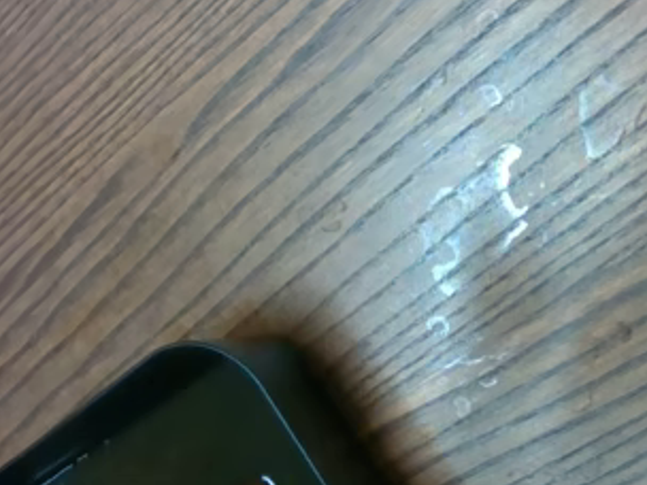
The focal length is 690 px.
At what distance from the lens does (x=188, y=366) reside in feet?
0.767

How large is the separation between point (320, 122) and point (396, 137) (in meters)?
0.025

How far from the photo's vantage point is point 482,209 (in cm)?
20.6

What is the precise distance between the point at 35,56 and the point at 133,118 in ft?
0.140

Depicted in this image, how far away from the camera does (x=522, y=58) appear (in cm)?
19.7

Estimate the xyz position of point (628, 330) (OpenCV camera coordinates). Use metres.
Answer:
(0.090, 0.026, 0.191)

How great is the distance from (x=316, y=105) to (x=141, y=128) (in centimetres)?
6.3

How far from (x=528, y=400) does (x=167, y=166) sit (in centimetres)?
14.2

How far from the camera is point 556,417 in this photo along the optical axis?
0.663 ft

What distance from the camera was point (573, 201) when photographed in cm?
19.5

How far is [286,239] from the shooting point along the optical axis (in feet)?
0.763

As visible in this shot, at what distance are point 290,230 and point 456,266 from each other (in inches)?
2.21

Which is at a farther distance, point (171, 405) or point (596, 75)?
point (171, 405)

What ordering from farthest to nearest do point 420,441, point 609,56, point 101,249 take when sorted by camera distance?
point 101,249 → point 420,441 → point 609,56

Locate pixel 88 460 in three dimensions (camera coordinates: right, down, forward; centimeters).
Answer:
(-8.6, 8.2, 27.2)

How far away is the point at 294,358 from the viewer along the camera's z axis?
0.748ft

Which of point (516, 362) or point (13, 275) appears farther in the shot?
point (13, 275)

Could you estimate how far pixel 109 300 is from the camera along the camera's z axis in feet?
0.860

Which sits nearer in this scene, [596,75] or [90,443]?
[596,75]

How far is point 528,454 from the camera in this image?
0.207m

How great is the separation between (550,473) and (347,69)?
0.141 m

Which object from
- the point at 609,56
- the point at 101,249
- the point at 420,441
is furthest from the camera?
the point at 101,249

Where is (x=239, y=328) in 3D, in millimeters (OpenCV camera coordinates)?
(-27, 30, 243)
